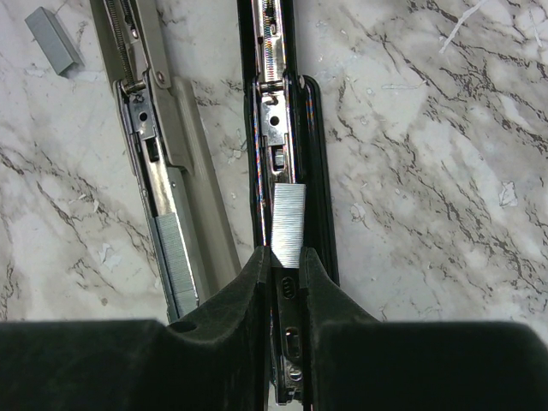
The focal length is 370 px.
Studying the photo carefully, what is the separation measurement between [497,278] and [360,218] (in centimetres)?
6.9

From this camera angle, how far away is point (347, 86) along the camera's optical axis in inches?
6.94

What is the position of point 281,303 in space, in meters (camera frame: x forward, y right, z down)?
(0.149, 0.003, 0.039)

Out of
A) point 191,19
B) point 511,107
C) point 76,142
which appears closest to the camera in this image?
point 511,107

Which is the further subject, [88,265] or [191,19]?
[88,265]

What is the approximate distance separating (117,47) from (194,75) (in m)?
0.037

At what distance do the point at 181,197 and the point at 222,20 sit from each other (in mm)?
92

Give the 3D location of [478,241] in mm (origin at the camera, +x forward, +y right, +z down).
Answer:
(165, 95, 17)

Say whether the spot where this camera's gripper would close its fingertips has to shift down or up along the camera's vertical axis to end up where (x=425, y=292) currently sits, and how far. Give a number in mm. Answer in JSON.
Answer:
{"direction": "down", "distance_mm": 22}

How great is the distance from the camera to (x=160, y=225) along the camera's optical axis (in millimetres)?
173

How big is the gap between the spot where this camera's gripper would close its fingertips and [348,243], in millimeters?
43

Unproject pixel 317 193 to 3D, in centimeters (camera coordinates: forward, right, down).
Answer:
(16.9, 2.0, -0.5)

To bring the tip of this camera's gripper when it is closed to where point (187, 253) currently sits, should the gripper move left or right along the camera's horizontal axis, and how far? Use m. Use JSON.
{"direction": "left", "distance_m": 0.045}

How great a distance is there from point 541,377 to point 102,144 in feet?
0.723

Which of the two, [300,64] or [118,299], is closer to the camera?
[300,64]

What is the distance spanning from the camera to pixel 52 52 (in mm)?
206

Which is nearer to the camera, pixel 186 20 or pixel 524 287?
pixel 524 287

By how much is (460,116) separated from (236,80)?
0.109 m

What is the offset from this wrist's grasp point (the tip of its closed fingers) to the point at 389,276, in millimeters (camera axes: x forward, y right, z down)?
(27, 49, 15)

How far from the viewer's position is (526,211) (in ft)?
0.523

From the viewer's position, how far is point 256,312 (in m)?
0.088

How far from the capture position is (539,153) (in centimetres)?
15.7

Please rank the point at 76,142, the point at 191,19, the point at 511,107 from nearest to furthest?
the point at 511,107, the point at 191,19, the point at 76,142

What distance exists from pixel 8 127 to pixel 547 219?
0.948 ft

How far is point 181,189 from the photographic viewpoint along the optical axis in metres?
0.177

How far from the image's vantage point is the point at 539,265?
159mm

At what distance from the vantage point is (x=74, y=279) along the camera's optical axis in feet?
0.720
